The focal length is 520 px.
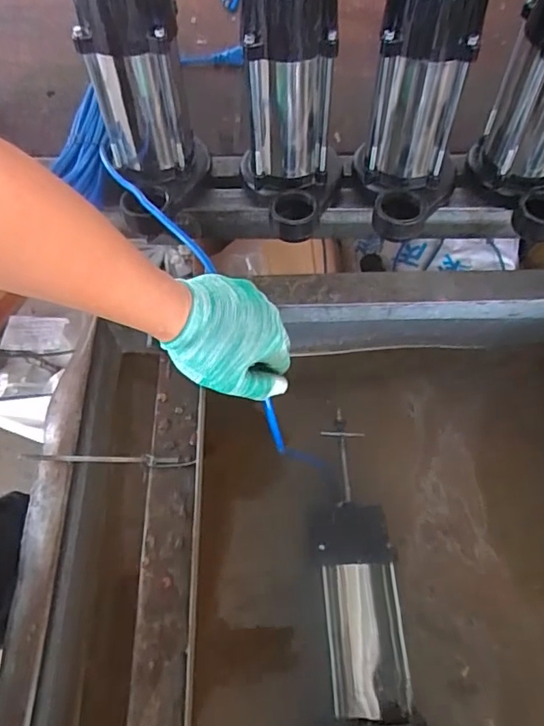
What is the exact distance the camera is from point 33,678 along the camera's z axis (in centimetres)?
40.7

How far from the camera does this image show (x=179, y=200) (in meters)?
0.595

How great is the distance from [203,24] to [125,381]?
1.925 feet

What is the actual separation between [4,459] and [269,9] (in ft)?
3.956

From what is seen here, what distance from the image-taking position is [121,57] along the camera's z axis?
478 mm

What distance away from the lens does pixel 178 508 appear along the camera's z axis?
0.460m

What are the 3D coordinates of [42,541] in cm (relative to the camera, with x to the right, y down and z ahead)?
(-19.3, 15.0, 45.0)

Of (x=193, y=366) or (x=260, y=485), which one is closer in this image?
(x=193, y=366)

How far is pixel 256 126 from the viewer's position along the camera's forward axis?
1.823 ft

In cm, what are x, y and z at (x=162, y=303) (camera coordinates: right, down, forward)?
(-8.3, -4.6, 39.9)

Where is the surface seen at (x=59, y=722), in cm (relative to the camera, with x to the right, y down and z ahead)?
(-18.7, 31.6, 47.6)

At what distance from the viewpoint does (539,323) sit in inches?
23.06

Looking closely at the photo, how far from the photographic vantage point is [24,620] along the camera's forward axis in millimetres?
423

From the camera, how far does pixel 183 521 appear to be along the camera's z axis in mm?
456

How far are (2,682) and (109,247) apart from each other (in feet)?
1.121

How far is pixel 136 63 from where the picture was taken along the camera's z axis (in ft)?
1.598

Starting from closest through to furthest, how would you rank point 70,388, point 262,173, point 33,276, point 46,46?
point 33,276
point 70,388
point 262,173
point 46,46

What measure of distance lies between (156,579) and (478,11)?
557mm

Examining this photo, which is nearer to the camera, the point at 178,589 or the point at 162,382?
the point at 178,589

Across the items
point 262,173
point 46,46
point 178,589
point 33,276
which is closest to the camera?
point 33,276

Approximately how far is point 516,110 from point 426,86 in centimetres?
11.6

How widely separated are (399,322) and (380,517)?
218 millimetres

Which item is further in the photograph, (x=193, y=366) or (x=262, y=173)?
(x=262, y=173)
